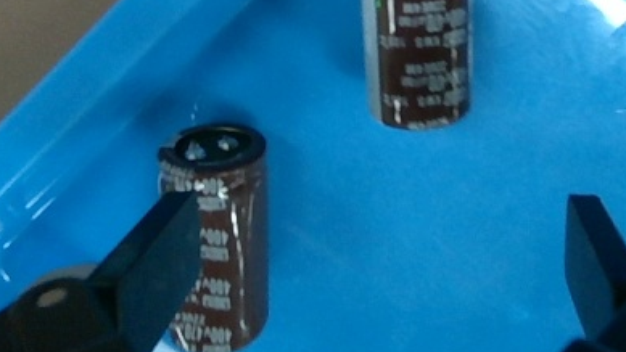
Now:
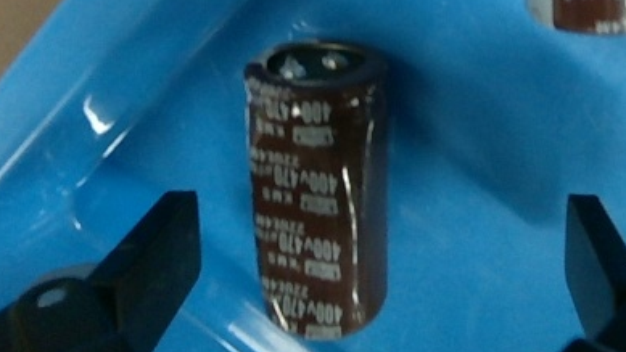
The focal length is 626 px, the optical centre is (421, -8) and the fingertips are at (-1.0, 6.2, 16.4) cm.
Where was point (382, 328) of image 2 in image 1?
[263, 345]
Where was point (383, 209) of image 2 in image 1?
[265, 252]
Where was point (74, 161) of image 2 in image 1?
[6, 228]
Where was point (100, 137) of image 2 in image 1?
[29, 207]
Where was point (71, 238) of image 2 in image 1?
[0, 287]
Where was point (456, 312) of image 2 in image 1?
[323, 330]
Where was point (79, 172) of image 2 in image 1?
[8, 236]
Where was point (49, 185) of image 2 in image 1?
out of view
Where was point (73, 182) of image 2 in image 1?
[2, 244]
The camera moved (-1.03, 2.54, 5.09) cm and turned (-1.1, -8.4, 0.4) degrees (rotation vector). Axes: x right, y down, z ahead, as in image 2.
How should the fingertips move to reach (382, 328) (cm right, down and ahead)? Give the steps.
Match in image 1: (263, 345)
Lens distortion: small, but the shift is too small to rely on once the turn is undone
Depth by eye: about 16.9 cm
Right of the camera = (x - centre x) * depth / focal length = (382 - 421) * 16.9 / 626 = -1.1 cm
Down from the camera = (y - centre y) * depth / focal length = (328 - (-8)) * 16.9 / 626 = 9.1 cm
Offset = (right, down, depth) - fingertips = (-1.1, 9.1, 16.9) - (-1.0, 6.2, 16.4) = (-0.1, 2.9, 0.5) cm
Is that point where the fingertips would close? no
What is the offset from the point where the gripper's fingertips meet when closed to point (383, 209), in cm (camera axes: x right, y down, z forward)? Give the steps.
Match in image 1: (265, 252)
Lens distortion: small, but the shift is too small to rely on once the turn is undone
Depth by eye: about 13.7 cm
Right of the camera = (x - centre x) * depth / focal length = (383 - 421) * 13.7 / 626 = -0.8 cm
Down from the camera = (y - centre y) * depth / focal length = (209 - (-8)) * 13.7 / 626 = 4.7 cm
Offset = (right, down, depth) - fingertips = (-0.8, 4.7, 13.7) - (-1.0, 6.2, 16.4) = (0.2, -1.5, -2.7) cm
Is that point where the fingertips would close? maybe
